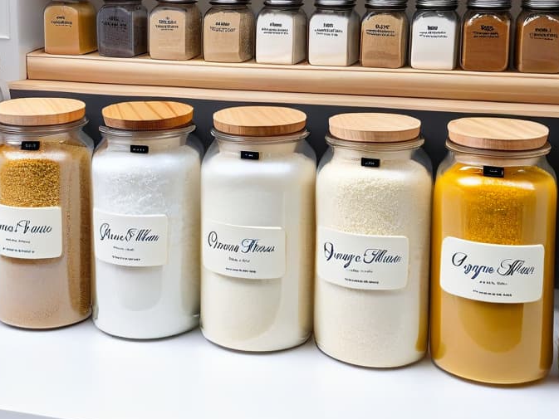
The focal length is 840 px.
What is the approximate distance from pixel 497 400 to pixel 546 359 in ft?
0.27

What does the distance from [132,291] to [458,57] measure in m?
0.60

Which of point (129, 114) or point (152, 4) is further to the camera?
point (152, 4)

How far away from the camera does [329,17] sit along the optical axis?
1.26 meters

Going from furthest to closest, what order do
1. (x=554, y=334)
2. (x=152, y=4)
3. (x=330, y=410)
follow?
(x=152, y=4) → (x=554, y=334) → (x=330, y=410)

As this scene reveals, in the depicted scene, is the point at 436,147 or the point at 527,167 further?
the point at 436,147

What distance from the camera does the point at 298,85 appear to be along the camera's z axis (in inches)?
50.3

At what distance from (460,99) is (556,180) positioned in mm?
262

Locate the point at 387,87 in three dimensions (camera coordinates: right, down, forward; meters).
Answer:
(0.16, -0.18, 1.25)

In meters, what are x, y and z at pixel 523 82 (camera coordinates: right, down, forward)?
(0.35, -0.18, 1.21)

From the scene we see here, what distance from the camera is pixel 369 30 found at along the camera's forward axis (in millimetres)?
1253

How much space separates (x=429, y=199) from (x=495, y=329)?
17cm

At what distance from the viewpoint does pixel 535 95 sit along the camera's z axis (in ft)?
3.96

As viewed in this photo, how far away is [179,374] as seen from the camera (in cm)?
103

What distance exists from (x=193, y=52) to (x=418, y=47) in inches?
14.2

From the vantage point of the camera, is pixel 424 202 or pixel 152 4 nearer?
pixel 424 202

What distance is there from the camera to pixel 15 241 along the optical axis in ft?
3.51

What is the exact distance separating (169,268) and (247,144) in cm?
20

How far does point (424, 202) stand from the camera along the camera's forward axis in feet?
3.33

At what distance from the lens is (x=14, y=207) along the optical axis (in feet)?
3.49

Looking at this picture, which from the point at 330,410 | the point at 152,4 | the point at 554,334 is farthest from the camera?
the point at 152,4

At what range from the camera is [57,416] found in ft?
3.06

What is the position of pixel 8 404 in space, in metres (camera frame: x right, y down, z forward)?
(-0.31, 0.22, 0.96)
